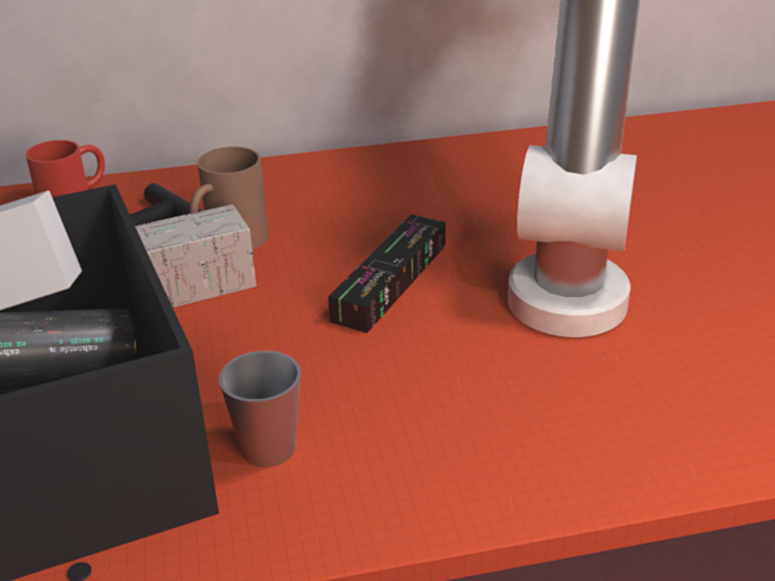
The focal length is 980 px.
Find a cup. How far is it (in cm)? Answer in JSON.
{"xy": [264, 417], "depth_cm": 82.7}
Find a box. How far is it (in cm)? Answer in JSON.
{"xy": [387, 273], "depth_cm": 106.6}
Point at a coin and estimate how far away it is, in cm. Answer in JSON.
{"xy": [78, 571], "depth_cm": 77.1}
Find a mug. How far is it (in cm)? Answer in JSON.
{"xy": [62, 169], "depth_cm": 121.7}
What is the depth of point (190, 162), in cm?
150.3
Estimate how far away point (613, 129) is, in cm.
94.5
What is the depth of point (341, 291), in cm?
103.8
